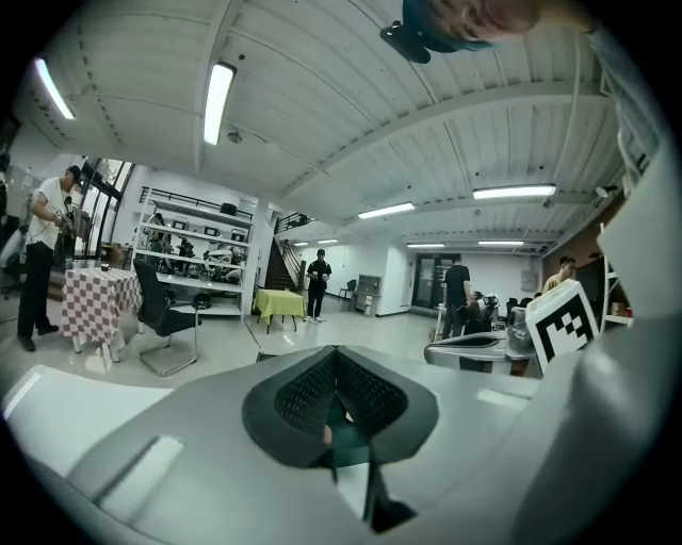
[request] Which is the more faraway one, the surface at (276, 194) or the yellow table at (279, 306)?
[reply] the surface at (276, 194)
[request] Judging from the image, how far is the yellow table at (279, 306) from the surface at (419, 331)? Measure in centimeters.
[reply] 364 centimeters
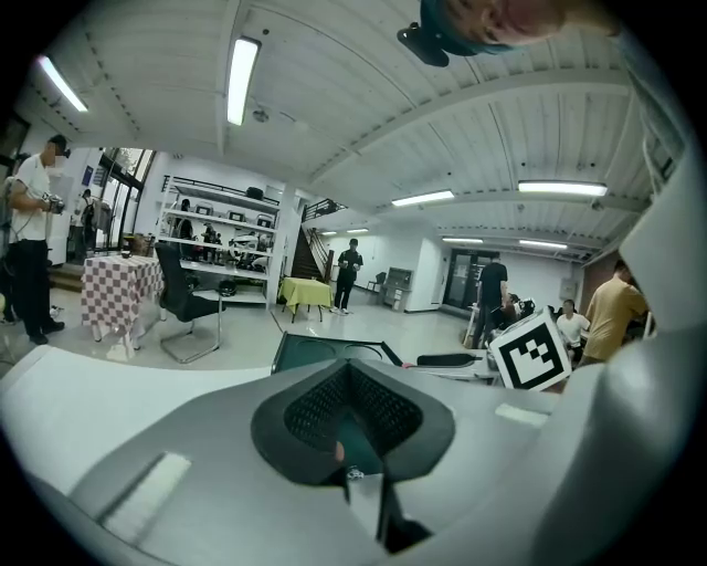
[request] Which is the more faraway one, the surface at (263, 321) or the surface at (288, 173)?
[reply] the surface at (288, 173)
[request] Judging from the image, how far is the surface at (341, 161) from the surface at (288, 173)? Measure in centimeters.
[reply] 143 centimeters
